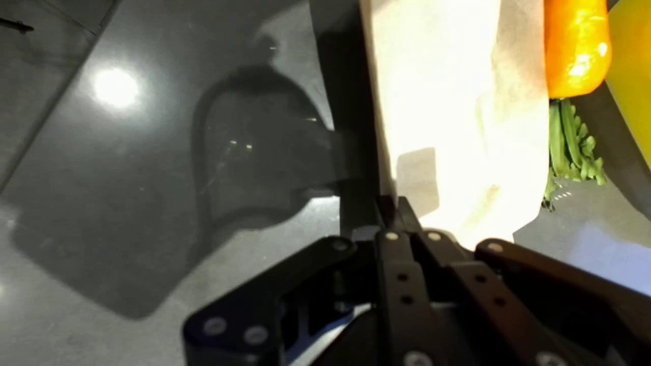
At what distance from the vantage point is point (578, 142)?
0.219 m

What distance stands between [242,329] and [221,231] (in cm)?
12.4

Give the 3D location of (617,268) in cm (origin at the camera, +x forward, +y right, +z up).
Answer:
(26.7, 20.8, -6.1)

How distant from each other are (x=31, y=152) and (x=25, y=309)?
83 millimetres

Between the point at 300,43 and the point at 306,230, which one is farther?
the point at 306,230

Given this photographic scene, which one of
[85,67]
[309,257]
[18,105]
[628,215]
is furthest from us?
[18,105]

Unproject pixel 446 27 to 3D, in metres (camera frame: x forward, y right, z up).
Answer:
(0.172, 0.055, 0.072)

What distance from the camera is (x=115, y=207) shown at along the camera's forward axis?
18.9 centimetres

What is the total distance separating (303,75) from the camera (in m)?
0.192

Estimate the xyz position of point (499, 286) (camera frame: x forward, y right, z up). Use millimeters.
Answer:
(94, 44, -26)

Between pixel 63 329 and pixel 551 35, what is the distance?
289 millimetres

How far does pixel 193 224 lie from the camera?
0.652 ft

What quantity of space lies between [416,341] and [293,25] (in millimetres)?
161

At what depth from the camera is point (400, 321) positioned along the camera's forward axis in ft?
0.261

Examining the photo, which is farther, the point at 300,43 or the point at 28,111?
the point at 28,111

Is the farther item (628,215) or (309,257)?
(628,215)

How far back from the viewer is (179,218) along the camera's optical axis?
19.7 centimetres

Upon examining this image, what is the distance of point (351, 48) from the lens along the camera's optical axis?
7.61 inches

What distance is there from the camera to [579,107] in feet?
0.721

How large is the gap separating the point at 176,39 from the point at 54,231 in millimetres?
113

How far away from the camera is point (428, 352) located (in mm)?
70

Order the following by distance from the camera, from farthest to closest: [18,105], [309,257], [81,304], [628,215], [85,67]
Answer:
[18,105] > [628,215] > [81,304] > [85,67] > [309,257]

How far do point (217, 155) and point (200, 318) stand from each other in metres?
0.118
